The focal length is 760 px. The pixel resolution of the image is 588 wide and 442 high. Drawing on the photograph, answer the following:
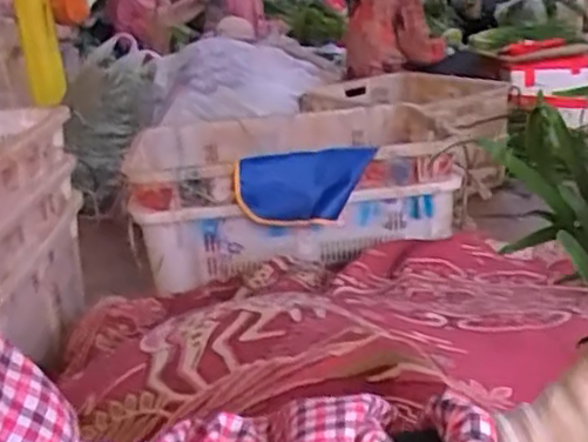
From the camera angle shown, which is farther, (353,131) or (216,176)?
(353,131)

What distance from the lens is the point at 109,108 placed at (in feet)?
7.894

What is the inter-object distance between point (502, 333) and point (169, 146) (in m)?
1.063

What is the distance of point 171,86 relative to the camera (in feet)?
8.215

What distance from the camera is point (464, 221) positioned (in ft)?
5.280

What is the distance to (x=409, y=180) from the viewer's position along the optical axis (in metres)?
1.467

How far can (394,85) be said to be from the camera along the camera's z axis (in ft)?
8.567

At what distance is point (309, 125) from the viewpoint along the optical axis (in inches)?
71.19

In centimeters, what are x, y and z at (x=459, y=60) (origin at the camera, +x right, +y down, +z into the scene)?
(59.8, -58.0, 269.1)

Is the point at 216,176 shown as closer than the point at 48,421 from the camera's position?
No

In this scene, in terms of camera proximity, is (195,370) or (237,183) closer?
(195,370)

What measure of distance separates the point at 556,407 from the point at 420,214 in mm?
1164

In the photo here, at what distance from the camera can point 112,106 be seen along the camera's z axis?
2403 millimetres

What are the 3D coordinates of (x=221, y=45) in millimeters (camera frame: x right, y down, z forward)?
(-267, -644, 2783)

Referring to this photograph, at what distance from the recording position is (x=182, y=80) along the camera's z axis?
8.258 ft

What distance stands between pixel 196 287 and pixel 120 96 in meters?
1.119

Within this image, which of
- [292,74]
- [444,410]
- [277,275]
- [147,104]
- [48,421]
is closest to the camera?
[48,421]

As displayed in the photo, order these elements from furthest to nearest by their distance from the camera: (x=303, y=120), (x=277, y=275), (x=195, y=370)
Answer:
(x=303, y=120) > (x=277, y=275) > (x=195, y=370)

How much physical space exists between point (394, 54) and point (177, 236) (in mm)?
1532

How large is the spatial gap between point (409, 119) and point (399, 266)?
1.802 feet

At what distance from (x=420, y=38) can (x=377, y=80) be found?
22.9 centimetres

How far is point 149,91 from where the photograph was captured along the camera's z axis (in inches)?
96.00

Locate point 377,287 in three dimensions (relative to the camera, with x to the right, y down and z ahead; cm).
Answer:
(14.1, 11.1, 128.9)
